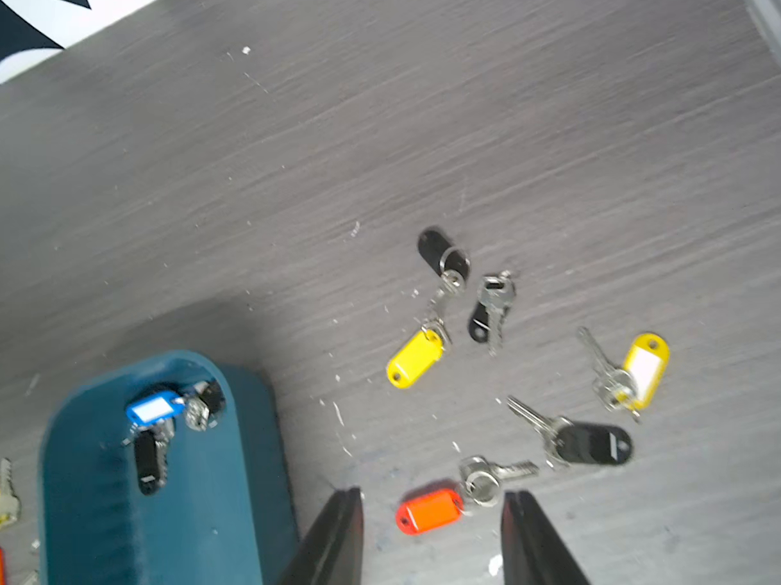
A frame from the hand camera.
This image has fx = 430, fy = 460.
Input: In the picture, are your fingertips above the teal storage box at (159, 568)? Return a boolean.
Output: True.
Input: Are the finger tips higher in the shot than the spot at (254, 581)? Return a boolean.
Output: True.
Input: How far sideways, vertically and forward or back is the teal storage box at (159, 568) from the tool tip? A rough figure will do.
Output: To get to the teal storage box at (159, 568): 22 cm left, 26 cm down and 14 cm forward.
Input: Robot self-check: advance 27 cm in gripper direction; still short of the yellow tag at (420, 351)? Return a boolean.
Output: False
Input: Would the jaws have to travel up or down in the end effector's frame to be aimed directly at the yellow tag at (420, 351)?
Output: To aim directly at the yellow tag at (420, 351), the end effector must shift, in its own frame, down.
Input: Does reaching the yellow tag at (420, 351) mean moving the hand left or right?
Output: Left, no doubt.
